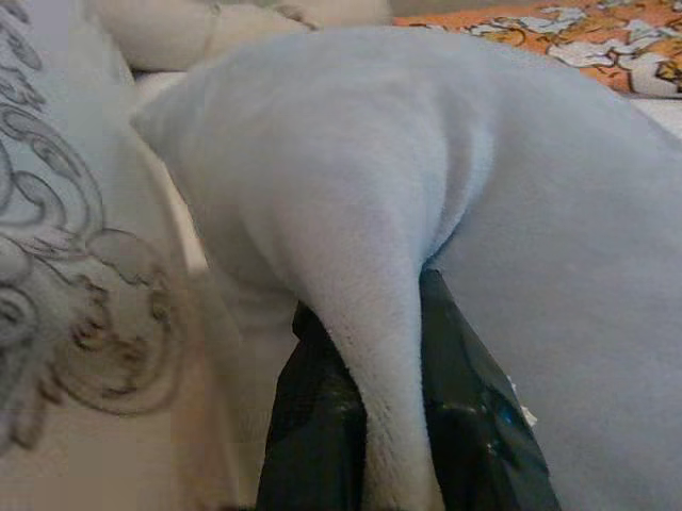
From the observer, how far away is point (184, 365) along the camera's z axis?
19.3 cm

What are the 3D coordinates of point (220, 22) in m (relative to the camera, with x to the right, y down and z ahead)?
(-0.269, -0.500, 0.924)

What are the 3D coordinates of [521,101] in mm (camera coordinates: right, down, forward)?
(49, -43, 121)

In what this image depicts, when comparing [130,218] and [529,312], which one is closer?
[529,312]

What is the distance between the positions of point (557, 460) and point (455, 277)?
43 millimetres

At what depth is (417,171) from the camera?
88 millimetres

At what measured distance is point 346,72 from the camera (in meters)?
0.112

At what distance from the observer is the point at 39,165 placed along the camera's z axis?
0.172 m

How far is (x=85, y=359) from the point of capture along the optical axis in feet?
0.460

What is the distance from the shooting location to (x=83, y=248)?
0.167 meters

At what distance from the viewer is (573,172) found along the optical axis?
0.371 ft

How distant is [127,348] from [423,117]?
0.439 feet

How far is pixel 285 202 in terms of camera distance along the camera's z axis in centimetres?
7.7

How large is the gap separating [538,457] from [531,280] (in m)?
0.050

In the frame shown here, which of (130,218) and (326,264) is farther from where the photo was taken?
(130,218)

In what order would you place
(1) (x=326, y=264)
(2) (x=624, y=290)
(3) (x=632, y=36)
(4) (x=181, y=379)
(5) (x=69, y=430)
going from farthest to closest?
1. (3) (x=632, y=36)
2. (4) (x=181, y=379)
3. (5) (x=69, y=430)
4. (2) (x=624, y=290)
5. (1) (x=326, y=264)

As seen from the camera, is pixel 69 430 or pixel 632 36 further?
pixel 632 36

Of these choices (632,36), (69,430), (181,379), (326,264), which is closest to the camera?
(326,264)

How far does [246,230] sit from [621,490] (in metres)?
0.085

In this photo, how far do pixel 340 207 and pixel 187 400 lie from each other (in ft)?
0.479

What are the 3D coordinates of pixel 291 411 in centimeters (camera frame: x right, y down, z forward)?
(-0.7, 2.1, 5.9)

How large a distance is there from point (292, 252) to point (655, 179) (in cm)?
10.3

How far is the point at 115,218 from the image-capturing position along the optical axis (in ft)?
0.671
